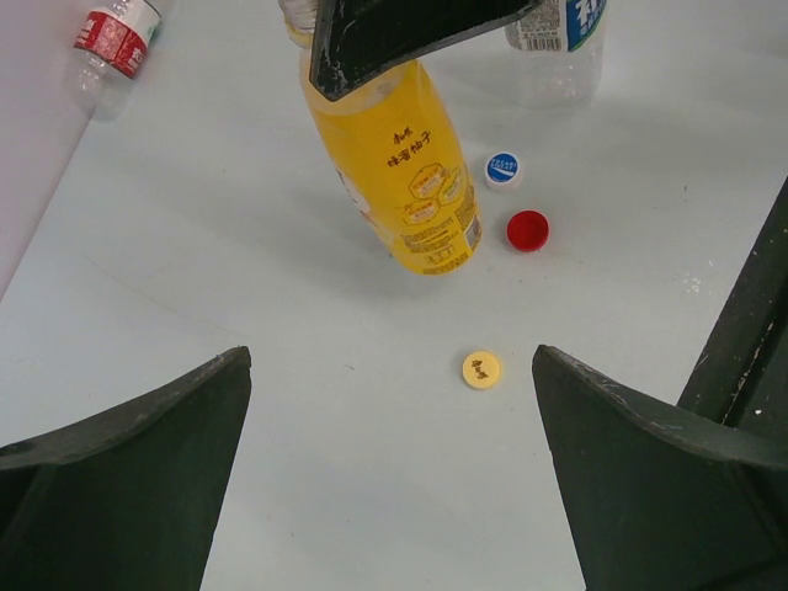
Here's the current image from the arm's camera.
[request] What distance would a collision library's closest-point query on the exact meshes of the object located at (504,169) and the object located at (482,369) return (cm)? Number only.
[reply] 13
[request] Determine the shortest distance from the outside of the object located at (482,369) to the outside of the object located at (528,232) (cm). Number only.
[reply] 8
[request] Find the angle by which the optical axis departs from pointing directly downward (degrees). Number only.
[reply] 22
